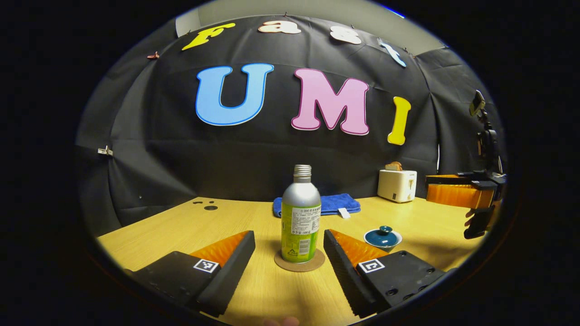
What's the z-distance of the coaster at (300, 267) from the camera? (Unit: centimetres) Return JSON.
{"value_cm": 19.9}
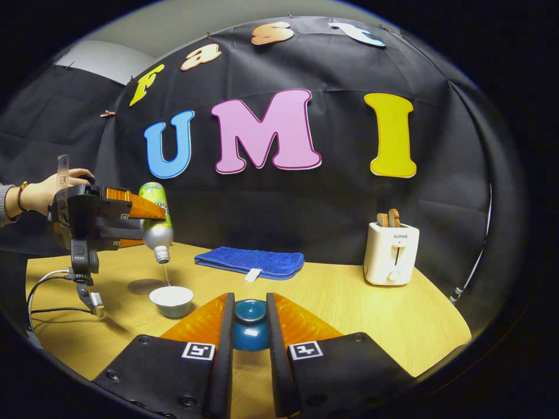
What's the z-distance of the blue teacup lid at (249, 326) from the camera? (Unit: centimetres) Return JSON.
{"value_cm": 9.4}
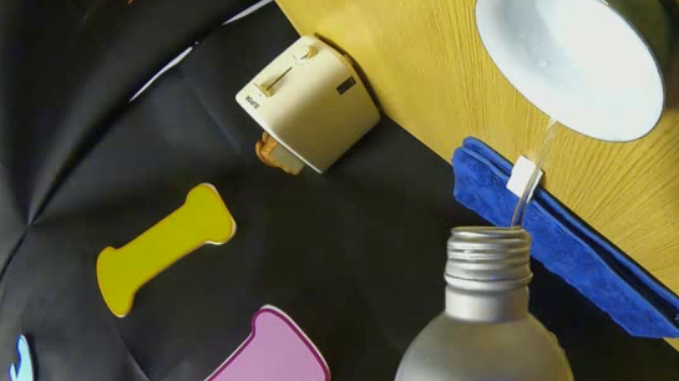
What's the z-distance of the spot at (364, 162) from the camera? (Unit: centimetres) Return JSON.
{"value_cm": 65.6}
